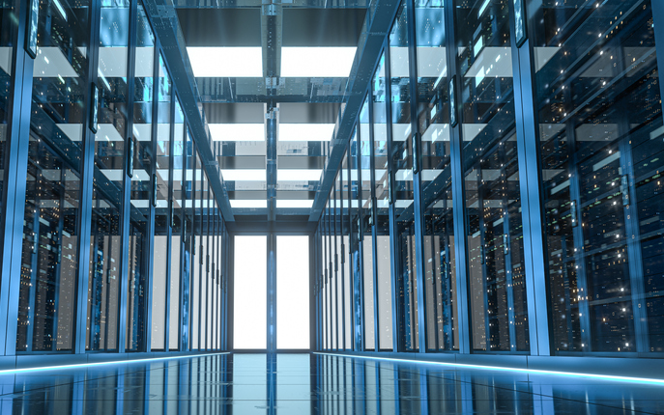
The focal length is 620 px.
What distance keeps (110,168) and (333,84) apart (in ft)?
21.6

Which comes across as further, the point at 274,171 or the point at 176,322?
the point at 274,171

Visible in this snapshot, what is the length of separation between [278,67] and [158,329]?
6302mm

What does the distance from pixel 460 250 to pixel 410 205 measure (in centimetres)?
336

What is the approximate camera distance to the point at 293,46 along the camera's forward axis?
1245cm

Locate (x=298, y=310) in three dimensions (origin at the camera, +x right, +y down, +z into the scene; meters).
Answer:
(-1.53, 4.45, 26.37)

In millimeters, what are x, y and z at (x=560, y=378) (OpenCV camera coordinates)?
(1556, 1191, 4397)

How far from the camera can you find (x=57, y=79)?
668cm

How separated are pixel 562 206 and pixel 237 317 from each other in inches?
868

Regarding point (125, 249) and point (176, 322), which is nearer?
point (125, 249)

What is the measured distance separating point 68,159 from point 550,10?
546cm

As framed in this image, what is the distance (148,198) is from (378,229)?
16.8 feet

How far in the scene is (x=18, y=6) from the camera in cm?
575

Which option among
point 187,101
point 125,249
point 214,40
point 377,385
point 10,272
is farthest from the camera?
point 187,101

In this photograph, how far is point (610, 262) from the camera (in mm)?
4761

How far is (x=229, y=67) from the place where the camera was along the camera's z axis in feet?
43.2

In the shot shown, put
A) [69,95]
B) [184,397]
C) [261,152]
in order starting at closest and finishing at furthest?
[184,397], [69,95], [261,152]

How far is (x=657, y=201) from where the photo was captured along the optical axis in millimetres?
4103

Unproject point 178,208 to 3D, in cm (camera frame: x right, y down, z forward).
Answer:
(-386, 4, 1506)

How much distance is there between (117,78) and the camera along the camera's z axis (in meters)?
9.22

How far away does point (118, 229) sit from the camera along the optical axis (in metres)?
9.65

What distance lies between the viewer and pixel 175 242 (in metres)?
14.9

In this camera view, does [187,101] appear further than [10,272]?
Yes
